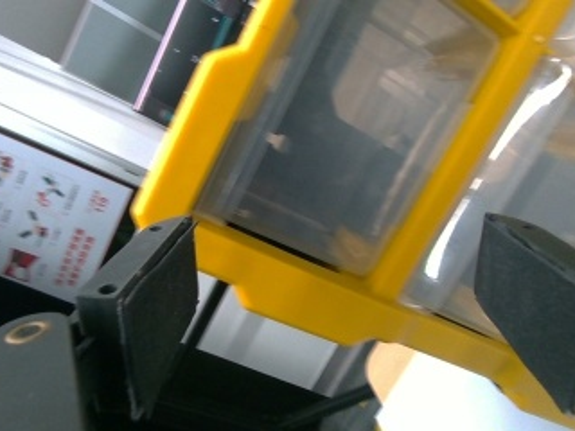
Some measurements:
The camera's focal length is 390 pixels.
Find the distance between the spot at column 139, row 214 and the camera. In cm, please.

13 cm

Give an estimate of the distance between the spot at column 232, row 106 and the spot at column 263, row 288. In cm, please.

6 cm

Between the spot at column 338, row 52 and the spot at column 97, row 128, what's the distance in cm?

118 cm

Given the spot at column 110, row 202 and the spot at column 263, row 288, return the one farther from the camera.

The spot at column 110, row 202

what is distance between the spot at column 139, row 214 and the spot at column 110, row 202
In cm, please.

117 cm

